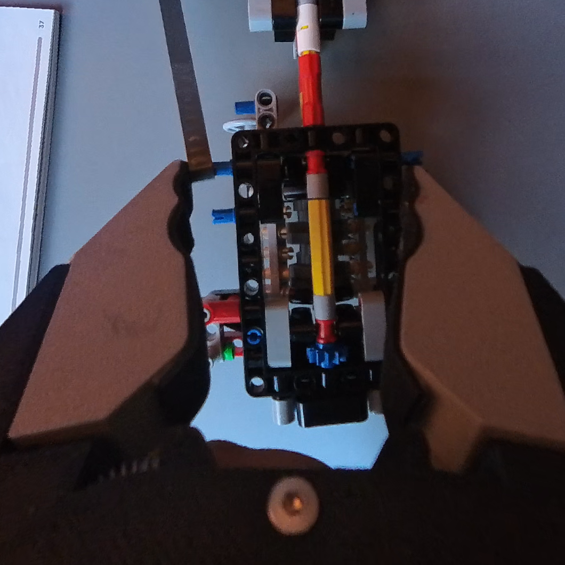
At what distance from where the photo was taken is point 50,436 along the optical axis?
0.219 feet

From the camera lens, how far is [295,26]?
0.436 feet

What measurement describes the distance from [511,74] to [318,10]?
0.296ft

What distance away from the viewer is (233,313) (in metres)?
0.150

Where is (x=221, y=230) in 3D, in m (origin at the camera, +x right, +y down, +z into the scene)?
(-0.028, -0.026, 0.201)

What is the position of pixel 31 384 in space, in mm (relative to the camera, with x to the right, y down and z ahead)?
(-39, 15, 72)

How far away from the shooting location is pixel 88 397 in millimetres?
71

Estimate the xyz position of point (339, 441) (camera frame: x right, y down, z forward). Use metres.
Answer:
(0.027, 0.070, 0.213)

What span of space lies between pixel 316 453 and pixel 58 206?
172 mm

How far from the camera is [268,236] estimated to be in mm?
145

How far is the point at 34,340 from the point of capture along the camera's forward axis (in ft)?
0.258

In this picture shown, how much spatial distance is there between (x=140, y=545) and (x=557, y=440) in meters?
0.055

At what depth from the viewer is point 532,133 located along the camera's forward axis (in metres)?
0.167

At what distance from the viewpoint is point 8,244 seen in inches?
8.62

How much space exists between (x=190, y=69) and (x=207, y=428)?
16.4cm

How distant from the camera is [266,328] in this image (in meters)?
0.143
